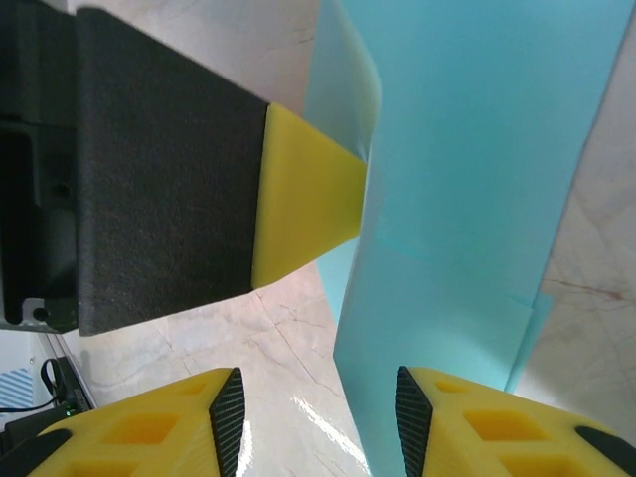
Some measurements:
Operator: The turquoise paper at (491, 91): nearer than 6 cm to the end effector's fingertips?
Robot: No
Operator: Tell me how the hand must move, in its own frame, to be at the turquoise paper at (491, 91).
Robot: Right by 4.4 cm, up by 6.3 cm, forward by 3.8 cm
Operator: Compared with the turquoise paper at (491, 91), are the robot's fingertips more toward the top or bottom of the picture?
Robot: Bottom
